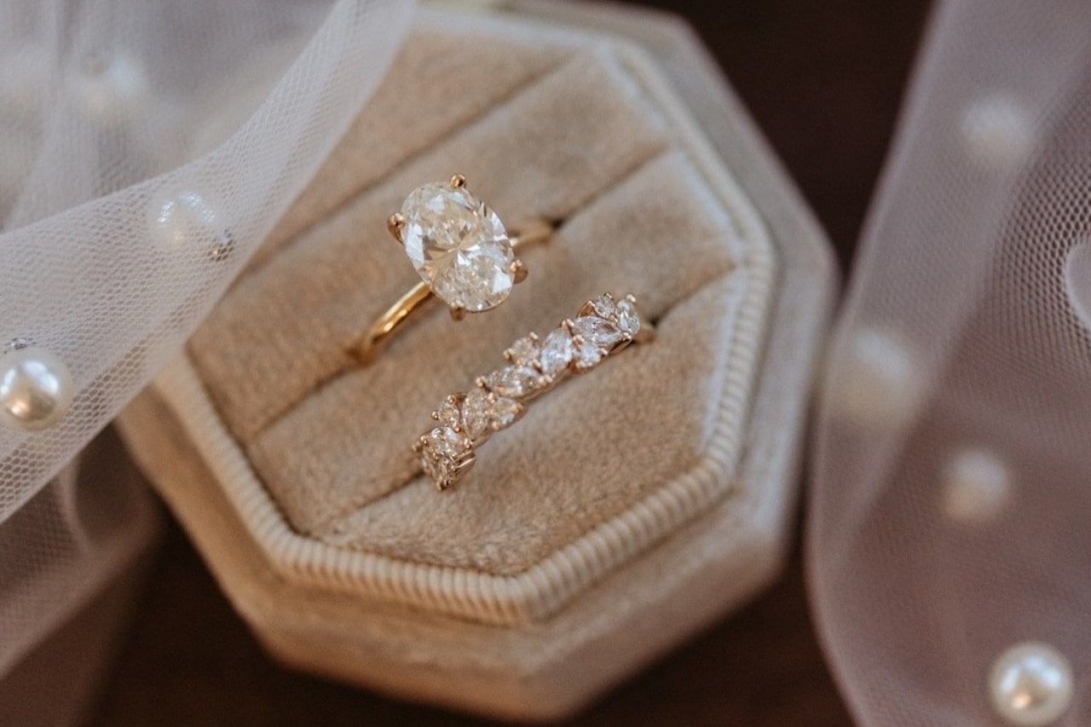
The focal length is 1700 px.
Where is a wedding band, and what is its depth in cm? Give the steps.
Location: (525, 384)
Endpoints: (420, 463), (634, 299)
Size in pixels = √((634 − 420)² + (463 − 299)²) = 270 px
Physical size ≈ 1.9 cm
Distance from the camera = focal length × physical size ÷ size in pixels = 1700 × 1.9 ÷ 270 = 12.0 cm
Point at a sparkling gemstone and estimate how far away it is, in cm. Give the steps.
Location: (458, 245)
Endpoints: (417, 187), (499, 303)
Size in pixels = √((499 − 417)² + (303 − 187)²) = 142 px
Physical size ≈ 1.0 cm
Distance from the camera = focal length × physical size ÷ size in pixels = 1700 × 1.0 ÷ 142 = 12.0 cm
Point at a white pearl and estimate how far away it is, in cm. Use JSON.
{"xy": [876, 380], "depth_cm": 13.9}
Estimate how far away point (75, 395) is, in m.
0.117
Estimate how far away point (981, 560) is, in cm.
13.1
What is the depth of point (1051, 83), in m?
0.128
